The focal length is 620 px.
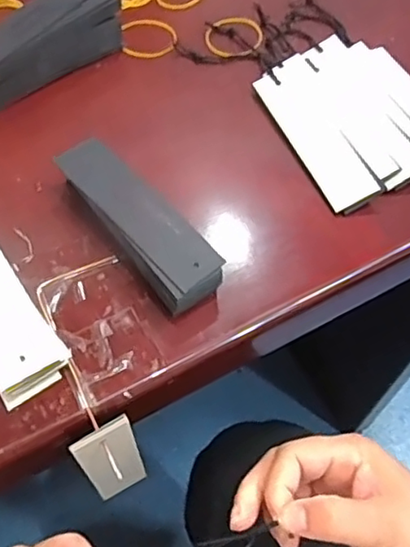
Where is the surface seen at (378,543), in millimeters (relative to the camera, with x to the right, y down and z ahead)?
(85, 132, 310)

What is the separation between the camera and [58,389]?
13.17 inches

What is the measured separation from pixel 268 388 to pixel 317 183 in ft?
2.374

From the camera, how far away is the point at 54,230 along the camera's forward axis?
389mm

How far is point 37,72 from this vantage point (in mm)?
440

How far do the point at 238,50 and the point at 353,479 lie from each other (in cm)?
32.6

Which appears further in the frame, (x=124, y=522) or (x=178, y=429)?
(x=178, y=429)

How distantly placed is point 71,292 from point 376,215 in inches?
8.01

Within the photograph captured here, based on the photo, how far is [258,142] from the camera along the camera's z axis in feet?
1.414

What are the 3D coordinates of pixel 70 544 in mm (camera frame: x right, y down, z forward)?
(-67, 135, 309)

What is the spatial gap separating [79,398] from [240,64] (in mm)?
286

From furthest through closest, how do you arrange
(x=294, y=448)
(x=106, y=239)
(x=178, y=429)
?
(x=178, y=429) → (x=106, y=239) → (x=294, y=448)

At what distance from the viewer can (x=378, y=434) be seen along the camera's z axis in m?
1.088

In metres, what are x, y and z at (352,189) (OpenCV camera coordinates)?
(0.097, -0.056, 0.405)

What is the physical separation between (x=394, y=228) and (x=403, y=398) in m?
0.780

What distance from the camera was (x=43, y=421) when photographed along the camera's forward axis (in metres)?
0.326

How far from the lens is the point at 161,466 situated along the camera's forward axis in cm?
103.2

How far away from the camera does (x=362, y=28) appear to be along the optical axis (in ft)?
1.670

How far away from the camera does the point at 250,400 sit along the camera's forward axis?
108.1 centimetres

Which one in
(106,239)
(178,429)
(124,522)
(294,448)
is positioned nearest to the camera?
(294,448)

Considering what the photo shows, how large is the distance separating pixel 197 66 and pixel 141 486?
752 millimetres

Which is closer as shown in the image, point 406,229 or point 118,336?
point 118,336
